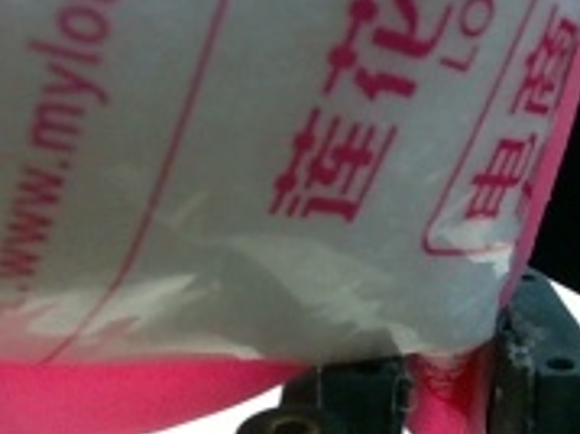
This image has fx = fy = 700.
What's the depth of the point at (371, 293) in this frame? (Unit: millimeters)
70
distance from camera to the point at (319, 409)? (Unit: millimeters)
72
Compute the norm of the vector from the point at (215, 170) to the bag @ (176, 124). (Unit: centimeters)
0.5
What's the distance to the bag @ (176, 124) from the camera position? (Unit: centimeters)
5.2
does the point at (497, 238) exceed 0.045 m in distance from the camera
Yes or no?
Yes.
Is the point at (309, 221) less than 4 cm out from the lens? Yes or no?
No.
